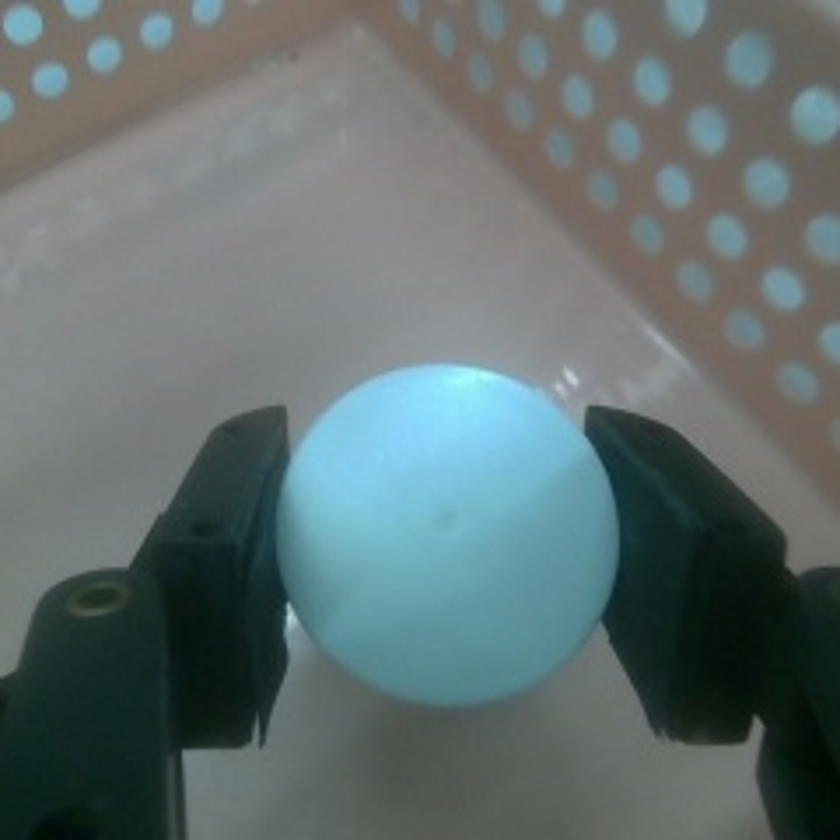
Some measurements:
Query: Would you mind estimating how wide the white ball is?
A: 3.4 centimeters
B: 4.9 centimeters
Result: A
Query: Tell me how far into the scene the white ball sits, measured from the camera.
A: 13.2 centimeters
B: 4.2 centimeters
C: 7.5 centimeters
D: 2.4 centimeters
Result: C
